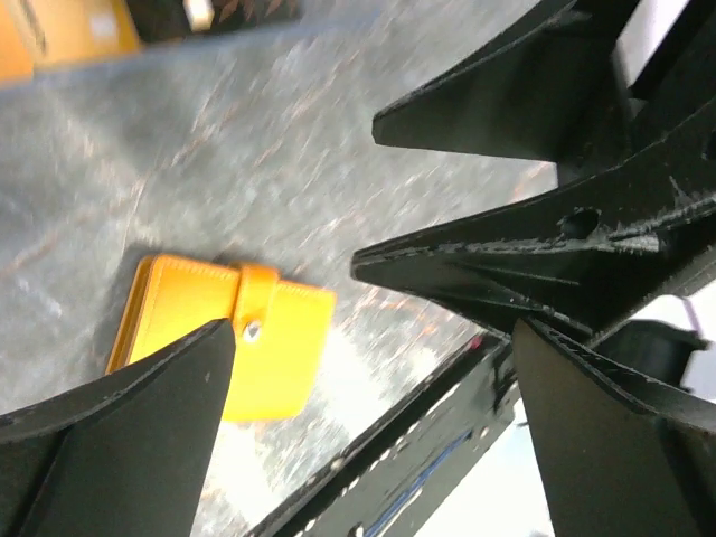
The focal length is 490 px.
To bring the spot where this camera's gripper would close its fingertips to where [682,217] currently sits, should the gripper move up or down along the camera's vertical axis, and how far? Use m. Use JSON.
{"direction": "up", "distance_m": 0.030}

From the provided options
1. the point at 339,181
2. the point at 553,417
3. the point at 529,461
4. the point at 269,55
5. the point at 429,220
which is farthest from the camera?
the point at 529,461

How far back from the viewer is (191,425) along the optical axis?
0.116m

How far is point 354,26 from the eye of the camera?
26.2 centimetres

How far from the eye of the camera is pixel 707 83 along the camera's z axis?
0.382 feet

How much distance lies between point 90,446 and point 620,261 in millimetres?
131

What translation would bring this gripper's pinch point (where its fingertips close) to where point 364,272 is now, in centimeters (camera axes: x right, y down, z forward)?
(-0.2, -1.8, 1.2)

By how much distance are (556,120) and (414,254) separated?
8.8 cm

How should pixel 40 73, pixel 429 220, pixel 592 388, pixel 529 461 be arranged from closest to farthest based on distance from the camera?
1. pixel 592 388
2. pixel 40 73
3. pixel 429 220
4. pixel 529 461

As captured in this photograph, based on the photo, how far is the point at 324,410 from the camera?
0.315 metres

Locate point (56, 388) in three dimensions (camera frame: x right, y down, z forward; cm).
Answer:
(-12.3, 4.9, 20.3)

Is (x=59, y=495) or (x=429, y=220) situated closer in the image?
(x=59, y=495)

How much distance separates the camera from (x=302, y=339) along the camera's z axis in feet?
0.864

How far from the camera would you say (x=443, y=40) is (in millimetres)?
311

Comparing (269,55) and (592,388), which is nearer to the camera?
(592,388)

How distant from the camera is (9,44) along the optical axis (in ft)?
0.528

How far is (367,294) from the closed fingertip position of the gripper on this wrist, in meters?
0.169

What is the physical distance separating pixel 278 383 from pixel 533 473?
18.49 inches

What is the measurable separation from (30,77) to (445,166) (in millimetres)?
245

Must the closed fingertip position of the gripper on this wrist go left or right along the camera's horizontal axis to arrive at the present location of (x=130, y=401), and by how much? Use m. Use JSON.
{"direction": "left", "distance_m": 0.046}

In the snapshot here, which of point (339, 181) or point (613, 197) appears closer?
point (613, 197)

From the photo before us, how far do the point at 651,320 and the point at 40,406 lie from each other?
1.576 feet

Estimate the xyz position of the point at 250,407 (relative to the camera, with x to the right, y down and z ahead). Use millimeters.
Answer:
(-56, 72, 253)

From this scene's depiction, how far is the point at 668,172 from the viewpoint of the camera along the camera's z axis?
10.0 cm

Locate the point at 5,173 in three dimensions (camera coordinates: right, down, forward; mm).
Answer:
(-124, -33, 175)

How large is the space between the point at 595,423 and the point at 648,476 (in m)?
0.018

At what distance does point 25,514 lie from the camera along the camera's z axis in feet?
0.208
